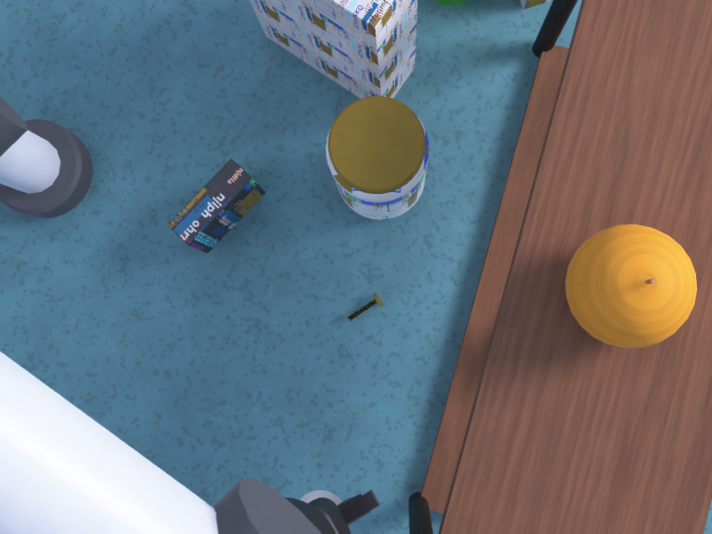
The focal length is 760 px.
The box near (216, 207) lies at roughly 70.4 cm from the camera.
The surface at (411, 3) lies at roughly 61.0 cm from the camera.
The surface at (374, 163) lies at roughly 63.1 cm from the camera.
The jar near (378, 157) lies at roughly 63.2 cm from the camera.
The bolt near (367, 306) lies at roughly 74.9 cm from the camera.
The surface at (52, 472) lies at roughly 26.2 cm from the camera.
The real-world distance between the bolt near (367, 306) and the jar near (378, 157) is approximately 17.7 cm.
